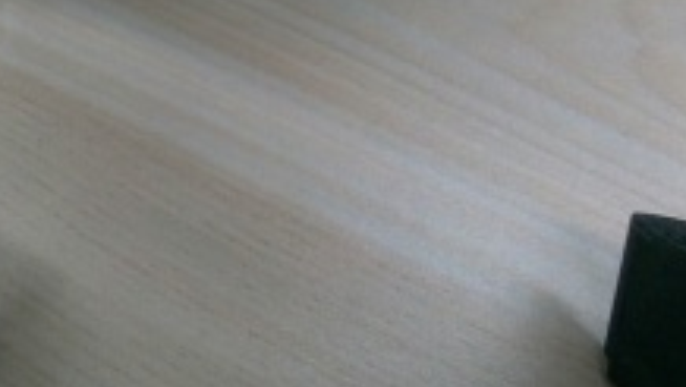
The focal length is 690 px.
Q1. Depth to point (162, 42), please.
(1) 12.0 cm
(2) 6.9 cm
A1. (1) 12.0 cm

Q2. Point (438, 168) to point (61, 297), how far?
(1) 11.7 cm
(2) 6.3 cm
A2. (2) 6.3 cm

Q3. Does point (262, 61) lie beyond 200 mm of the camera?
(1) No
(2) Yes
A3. (1) No

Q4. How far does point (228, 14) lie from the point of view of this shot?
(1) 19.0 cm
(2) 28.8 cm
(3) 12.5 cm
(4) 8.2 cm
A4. (3) 12.5 cm

